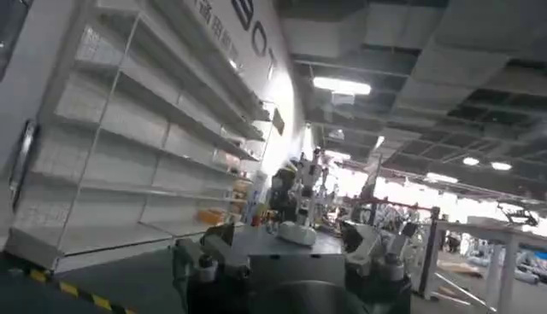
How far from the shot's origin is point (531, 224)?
176.4cm

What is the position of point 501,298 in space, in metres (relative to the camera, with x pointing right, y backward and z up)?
(1.316, -1.643, -0.796)

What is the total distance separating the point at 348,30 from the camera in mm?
4336

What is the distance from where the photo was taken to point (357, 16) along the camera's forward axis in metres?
4.124

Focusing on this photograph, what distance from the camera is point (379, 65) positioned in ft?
16.532

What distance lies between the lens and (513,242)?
1.622 m

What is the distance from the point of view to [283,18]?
14.477 ft

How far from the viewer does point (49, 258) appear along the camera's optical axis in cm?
131.3

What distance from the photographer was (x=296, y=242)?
180.60 inches

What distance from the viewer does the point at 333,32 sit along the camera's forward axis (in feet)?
14.282
